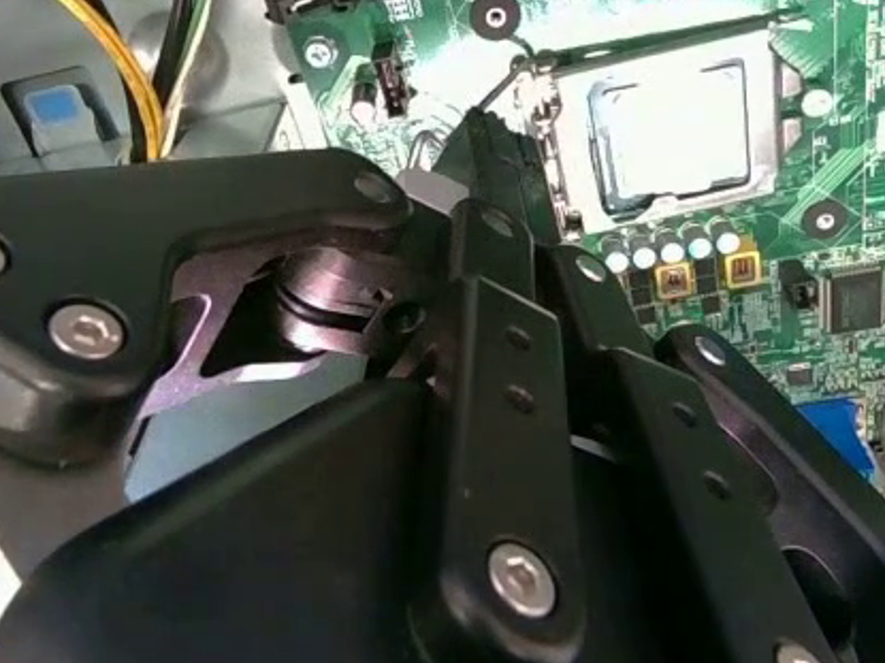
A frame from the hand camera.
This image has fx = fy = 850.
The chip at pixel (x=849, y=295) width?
Roughly 0.7 in.
